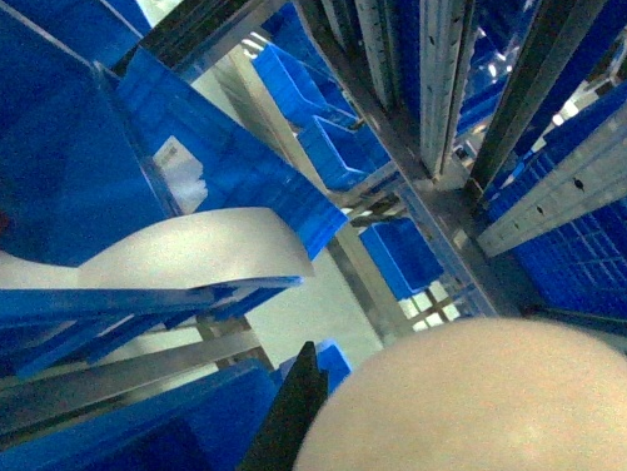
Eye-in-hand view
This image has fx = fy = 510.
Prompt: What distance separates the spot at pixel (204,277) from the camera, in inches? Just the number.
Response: 21.7

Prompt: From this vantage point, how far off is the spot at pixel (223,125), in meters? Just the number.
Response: 0.684

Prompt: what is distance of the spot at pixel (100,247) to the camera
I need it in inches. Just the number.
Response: 24.5

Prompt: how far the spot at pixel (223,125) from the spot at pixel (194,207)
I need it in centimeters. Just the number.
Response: 11.7

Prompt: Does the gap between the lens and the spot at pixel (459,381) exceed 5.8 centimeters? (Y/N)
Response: Y

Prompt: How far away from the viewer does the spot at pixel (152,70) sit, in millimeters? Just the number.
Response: 687

